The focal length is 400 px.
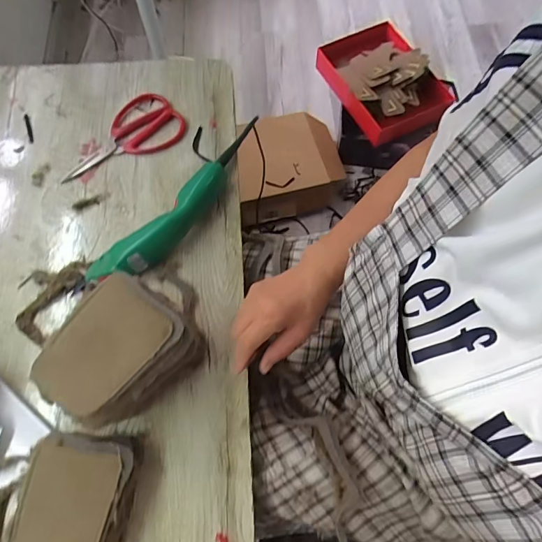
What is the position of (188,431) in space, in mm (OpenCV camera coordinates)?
(-93, 181, 450)

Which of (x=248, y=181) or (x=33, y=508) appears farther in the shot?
(x=248, y=181)

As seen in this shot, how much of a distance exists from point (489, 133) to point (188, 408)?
39.7cm

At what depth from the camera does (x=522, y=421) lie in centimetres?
21.4

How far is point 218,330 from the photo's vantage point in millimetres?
492

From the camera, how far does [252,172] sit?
1.02 metres

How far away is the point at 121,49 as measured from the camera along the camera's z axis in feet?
4.74

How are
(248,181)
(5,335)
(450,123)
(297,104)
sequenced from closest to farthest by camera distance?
(450,123) → (5,335) → (248,181) → (297,104)

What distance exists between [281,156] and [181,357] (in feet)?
2.76

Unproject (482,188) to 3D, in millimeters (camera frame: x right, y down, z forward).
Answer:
(125, -49, 234)

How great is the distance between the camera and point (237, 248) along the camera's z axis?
0.54 m

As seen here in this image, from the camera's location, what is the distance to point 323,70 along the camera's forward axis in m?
1.20

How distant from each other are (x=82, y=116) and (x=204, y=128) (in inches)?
7.72

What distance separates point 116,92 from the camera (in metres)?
0.64

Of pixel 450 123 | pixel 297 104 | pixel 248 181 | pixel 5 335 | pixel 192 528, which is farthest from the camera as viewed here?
pixel 297 104

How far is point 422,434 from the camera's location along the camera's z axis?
0.998 feet

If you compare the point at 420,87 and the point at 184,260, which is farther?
the point at 420,87

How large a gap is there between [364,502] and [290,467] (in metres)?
0.10

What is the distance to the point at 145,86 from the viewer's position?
631 millimetres

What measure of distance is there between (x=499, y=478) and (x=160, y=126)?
0.59 metres

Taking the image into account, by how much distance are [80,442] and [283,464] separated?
0.721 feet

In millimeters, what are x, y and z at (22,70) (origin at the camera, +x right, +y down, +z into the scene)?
(-401, -322, 641)

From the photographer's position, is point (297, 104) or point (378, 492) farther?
point (297, 104)
